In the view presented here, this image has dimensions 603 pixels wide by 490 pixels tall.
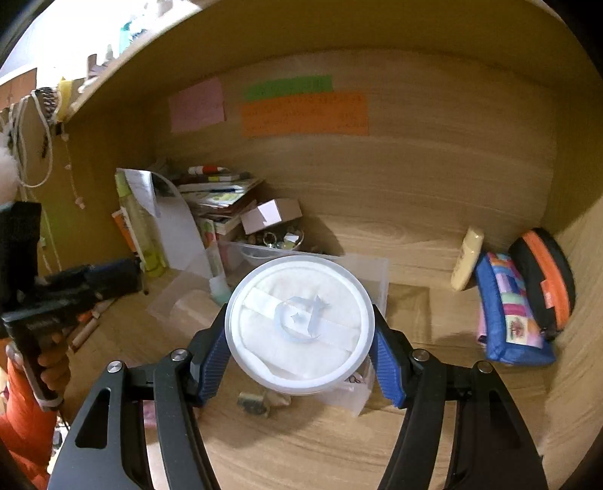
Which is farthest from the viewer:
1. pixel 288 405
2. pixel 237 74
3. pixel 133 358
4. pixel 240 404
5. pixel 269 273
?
pixel 237 74

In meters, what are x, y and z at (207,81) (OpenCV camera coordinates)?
(-0.165, -0.293, 0.317)

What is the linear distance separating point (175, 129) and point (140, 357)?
428 mm

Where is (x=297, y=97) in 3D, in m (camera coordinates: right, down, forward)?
(-0.005, -0.218, 0.296)

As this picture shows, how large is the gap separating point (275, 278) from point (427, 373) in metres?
0.076

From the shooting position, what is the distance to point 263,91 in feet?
0.999

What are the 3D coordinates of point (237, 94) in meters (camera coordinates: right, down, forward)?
(-0.104, -0.250, 0.319)

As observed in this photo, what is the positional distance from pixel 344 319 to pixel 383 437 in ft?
0.585

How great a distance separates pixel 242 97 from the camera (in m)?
0.321

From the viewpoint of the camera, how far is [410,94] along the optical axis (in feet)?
0.785

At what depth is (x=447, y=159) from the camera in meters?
0.266

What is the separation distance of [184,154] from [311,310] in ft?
1.516

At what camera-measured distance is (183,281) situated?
28.7 centimetres

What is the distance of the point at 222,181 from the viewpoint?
36.3 cm

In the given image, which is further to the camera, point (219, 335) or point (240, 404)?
point (240, 404)

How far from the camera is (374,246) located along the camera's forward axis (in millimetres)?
382

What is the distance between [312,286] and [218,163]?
1.261ft

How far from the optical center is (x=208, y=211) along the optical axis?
33.2cm

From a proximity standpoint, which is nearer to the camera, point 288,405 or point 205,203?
point 288,405

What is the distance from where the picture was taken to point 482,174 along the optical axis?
0.821 feet

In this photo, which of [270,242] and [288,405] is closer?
[288,405]

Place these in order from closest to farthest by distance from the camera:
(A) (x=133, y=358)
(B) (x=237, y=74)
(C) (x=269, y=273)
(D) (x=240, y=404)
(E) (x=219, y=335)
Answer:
1. (E) (x=219, y=335)
2. (C) (x=269, y=273)
3. (D) (x=240, y=404)
4. (A) (x=133, y=358)
5. (B) (x=237, y=74)

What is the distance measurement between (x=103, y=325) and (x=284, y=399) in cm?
35.0
